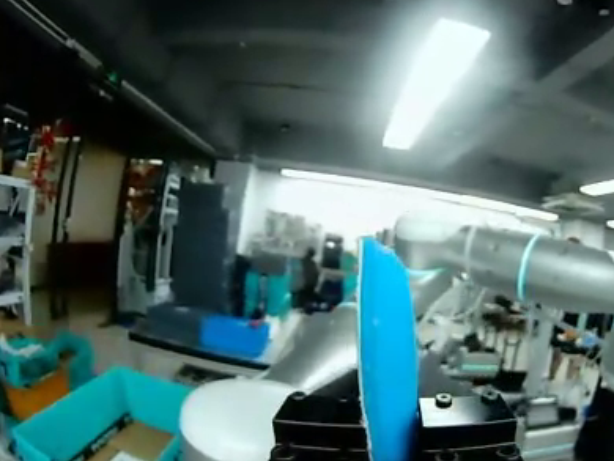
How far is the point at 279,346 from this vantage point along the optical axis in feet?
5.340

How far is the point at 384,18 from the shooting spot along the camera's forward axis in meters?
2.173

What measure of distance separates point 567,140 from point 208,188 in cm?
383.2

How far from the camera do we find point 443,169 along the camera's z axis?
15.266ft

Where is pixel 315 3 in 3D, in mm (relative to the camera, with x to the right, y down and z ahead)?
(-53, -1811, 2243)

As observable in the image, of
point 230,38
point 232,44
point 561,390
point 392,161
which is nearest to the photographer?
point 561,390

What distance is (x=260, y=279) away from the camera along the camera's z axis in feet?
6.672

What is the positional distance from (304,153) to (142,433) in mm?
4755

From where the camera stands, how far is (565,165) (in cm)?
354.2

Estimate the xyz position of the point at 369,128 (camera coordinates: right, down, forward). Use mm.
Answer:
(778, -1361, 4223)

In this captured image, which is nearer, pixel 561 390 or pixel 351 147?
pixel 561 390

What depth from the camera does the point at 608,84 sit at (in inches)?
71.56

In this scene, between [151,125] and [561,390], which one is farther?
[151,125]

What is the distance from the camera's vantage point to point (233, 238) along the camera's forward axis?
1969 millimetres

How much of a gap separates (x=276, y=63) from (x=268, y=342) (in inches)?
109.69

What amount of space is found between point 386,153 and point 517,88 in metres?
2.758

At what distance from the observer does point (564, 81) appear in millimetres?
1716
